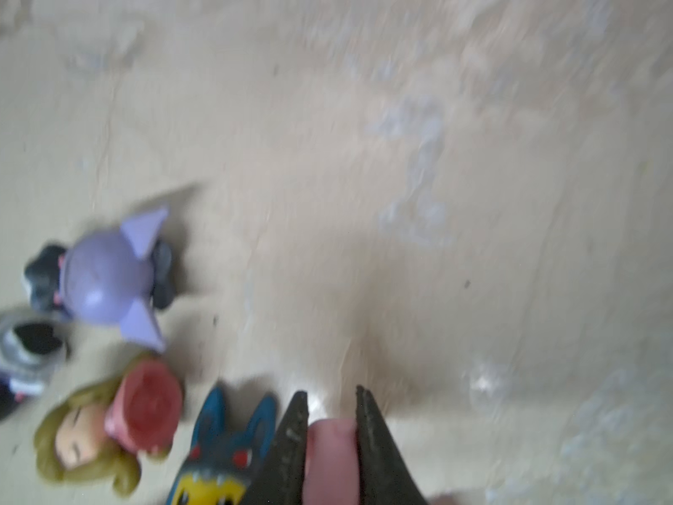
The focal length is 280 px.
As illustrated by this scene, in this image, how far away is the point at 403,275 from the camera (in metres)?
0.123

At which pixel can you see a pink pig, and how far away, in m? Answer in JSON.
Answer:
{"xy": [331, 446], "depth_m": 0.079}

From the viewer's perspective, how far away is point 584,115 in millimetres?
112

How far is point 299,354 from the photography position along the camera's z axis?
5.08 inches

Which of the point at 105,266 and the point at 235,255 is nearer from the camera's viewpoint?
the point at 105,266

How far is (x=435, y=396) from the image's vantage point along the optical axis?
0.122 metres

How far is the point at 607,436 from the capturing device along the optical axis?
0.377 feet

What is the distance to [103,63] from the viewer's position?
137 mm

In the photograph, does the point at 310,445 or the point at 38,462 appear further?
the point at 38,462

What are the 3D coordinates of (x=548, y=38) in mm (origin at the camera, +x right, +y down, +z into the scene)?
(84, -79, 113)

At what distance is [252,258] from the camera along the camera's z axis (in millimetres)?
130

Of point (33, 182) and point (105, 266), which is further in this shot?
point (33, 182)

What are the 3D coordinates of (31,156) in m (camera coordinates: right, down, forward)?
(-0.157, -0.046, 0.144)

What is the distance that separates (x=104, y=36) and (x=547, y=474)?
0.892 feet

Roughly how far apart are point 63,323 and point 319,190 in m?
0.145

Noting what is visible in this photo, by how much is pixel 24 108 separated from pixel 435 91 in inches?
8.03

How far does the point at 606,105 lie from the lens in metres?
0.111
